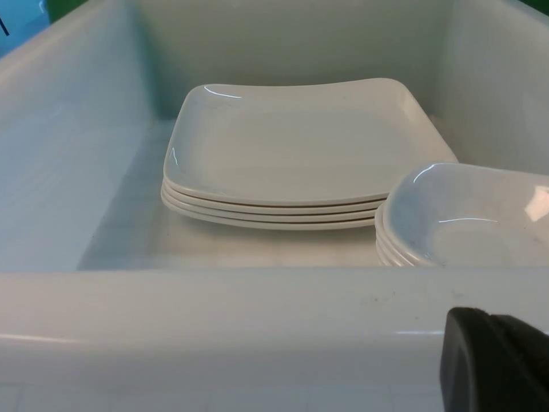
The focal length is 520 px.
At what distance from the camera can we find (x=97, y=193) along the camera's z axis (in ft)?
1.46

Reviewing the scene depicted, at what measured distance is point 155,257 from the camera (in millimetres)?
389

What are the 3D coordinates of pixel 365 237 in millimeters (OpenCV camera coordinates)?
(71, 24, 401)

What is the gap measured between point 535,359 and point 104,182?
42.8 cm

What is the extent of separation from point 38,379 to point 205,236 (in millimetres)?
276

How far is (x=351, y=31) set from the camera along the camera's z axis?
55.6cm

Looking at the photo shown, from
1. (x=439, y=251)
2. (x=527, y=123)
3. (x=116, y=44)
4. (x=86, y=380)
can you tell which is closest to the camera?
(x=86, y=380)

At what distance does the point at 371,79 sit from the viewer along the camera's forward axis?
0.56 metres

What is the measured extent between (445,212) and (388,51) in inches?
11.87

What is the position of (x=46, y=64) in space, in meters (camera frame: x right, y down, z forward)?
(-0.160, -0.099, 0.372)

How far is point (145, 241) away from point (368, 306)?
297 mm

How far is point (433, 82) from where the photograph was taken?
1.913ft

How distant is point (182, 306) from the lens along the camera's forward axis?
0.455 feet

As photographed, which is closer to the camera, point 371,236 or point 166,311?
point 166,311

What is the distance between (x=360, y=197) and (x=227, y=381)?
0.830 ft

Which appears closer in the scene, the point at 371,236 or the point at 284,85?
the point at 371,236

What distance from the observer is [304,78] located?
587 mm

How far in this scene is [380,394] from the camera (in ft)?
0.44

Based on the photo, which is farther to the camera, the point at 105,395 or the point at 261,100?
the point at 261,100

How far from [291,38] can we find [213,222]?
270 millimetres

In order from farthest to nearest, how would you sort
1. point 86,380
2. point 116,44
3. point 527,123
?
point 116,44
point 527,123
point 86,380

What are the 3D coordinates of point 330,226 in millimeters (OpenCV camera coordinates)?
(41, 15, 375)

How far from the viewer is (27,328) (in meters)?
0.13
